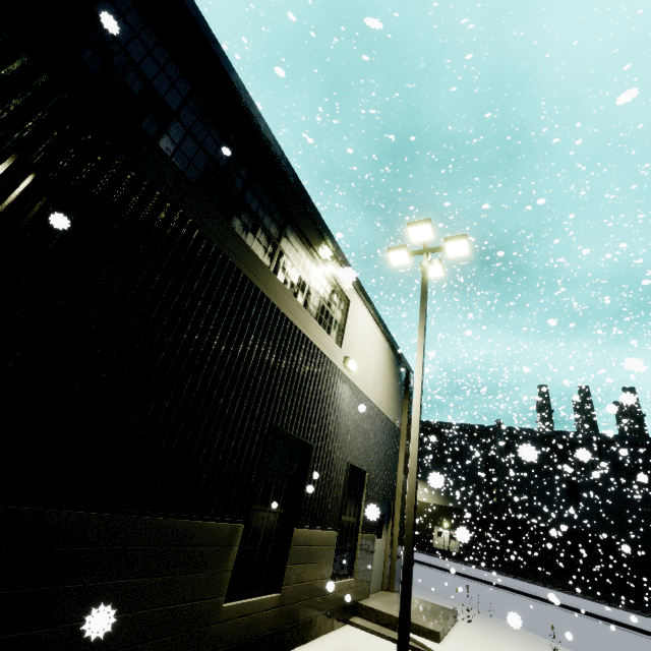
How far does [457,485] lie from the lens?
142 ft

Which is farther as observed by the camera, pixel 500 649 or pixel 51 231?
pixel 500 649

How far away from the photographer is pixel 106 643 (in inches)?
127

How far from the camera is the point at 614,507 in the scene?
117 ft

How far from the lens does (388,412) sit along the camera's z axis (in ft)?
37.3

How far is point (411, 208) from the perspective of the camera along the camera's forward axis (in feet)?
38.5

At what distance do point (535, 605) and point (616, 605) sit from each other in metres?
12.0

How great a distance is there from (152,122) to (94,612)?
5.01 meters

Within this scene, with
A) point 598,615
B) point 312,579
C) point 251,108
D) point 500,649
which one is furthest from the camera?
point 598,615

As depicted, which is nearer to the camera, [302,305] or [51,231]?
[51,231]

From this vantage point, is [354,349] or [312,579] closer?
[312,579]

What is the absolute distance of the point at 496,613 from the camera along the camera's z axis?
12.9 meters

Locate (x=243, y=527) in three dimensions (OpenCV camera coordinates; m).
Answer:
(-1.25, 3.08, 4.97)

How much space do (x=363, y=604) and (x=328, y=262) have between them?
8619 millimetres

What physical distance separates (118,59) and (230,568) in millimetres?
6795

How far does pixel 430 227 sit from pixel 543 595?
75.3 feet

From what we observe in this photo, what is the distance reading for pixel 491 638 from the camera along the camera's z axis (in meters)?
8.55

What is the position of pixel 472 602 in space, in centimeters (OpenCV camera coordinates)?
(633, 1194, 1402)

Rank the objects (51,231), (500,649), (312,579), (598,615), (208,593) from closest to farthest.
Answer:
(51,231) < (208,593) < (312,579) < (500,649) < (598,615)

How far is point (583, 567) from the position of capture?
34531mm

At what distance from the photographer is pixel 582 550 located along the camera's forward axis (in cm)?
985

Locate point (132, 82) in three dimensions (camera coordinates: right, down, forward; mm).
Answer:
(-2369, -2981, 4000)

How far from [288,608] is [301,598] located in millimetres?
445
